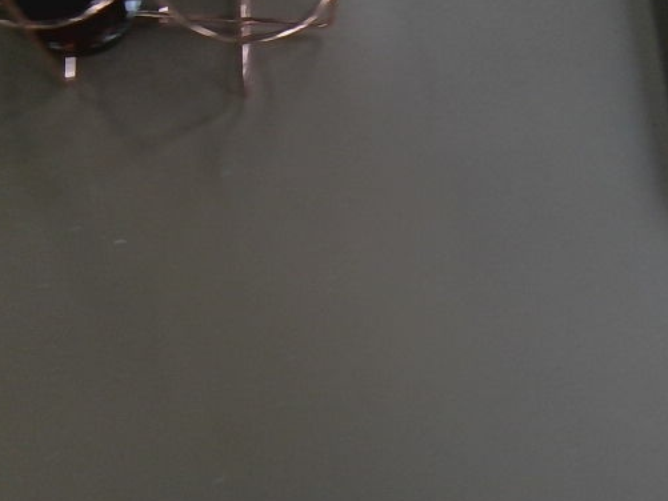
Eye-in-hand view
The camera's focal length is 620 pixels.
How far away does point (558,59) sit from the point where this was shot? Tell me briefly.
About 0.37 metres from the camera.
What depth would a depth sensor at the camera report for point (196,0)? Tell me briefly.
0.33 metres.
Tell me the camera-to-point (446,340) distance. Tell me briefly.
Roughly 0.32 metres.
